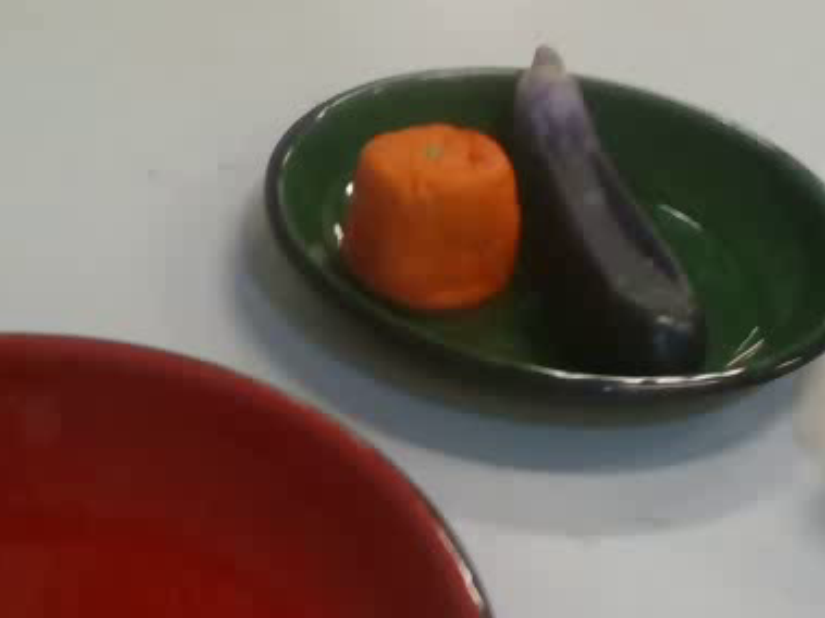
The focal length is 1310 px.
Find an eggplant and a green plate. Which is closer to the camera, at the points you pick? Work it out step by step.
Eggplant: pixel (625, 314), depth ≈ 43.6 cm
Green plate: pixel (771, 249), depth ≈ 52.5 cm
Depths: 43.6 < 52.5
Answer: eggplant
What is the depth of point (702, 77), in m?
0.666
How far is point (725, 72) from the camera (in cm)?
67.4
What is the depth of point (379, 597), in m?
0.351
